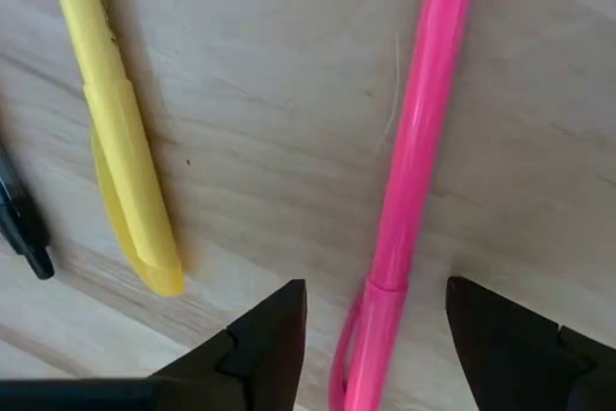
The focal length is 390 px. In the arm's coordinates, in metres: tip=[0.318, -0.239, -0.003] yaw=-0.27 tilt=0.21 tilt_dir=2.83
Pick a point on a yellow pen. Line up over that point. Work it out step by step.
Yellow pen: pixel (125, 157)
Spot straight below the gripper: (375, 289)
Gap right in the picture ≈ -0.070 m
Gap up in the picture ≈ 0.037 m
Picture right, in the arm's axes = (cos(yaw), sin(yaw)) = (cos(-0.27), sin(-0.27)) = (0.964, -0.267)
Picture up, in the arm's axes = (-sin(yaw), cos(yaw)) = (0.267, 0.964)
Move = gap right * picture right + gap up * picture up = -0.070 * (0.964, -0.267) + 0.037 * (0.267, 0.964) = (-0.058, 0.054) m
Goal = tip + move = (0.318, -0.239) + (-0.058, 0.054) = (0.260, -0.185) m
Distance to move = sqrt((-0.058)^2 + 0.054^2) = 0.079 m
Already lined up (within 0.02 m)? 0.079 >= 0.02, so no
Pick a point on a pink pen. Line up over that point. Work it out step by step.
Pink pen: pixel (414, 180)
Spot straight below the gripper: (375, 289)
Gap right in the picture ≈ 0.010 m
Gap up in the picture ≈ 0.033 m
Picture right, in the arm's axes = (cos(yaw), sin(yaw)) = (cos(-0.27), sin(-0.27)) = (0.964, -0.267)
Picture up, in the arm's axes = (-sin(yaw), cos(yaw)) = (0.267, 0.964)
Move = gap right * picture right + gap up * picture up = 0.010 * (0.964, -0.267) + 0.033 * (0.267, 0.964) = (0.018, 0.029) m
Goal = tip + move = (0.318, -0.239) + (0.018, 0.029) = (0.336, -0.210) m
Distance to move = sqrt(0.018^2 + 0.029^2) = 0.034 m
Already lined up (within 0.02 m)? 0.034 >= 0.02, so no
